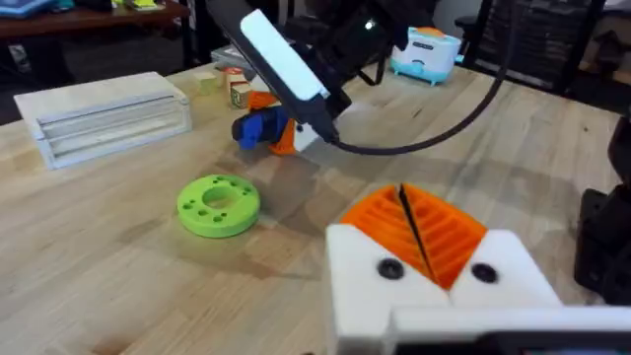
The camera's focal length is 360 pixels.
Q: Width across the disc, please. (Unit: metres)
A: 0.087 metres.
Q: Checking: how far is the screwdriver from my camera right now (metres)?
A: 0.470 metres.
Q: I want to know how far the white box is from the camera. (Unit: metres)
A: 0.469 metres.
